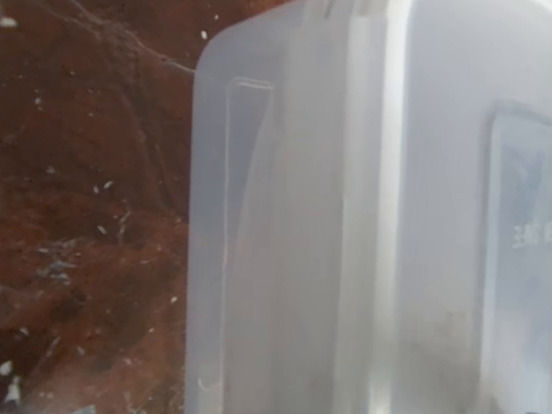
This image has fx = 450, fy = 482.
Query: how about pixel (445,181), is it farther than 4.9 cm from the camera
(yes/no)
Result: Yes.
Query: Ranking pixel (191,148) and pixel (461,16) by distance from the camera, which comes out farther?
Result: Pixel (191,148).
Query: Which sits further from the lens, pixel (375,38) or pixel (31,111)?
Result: Pixel (31,111).
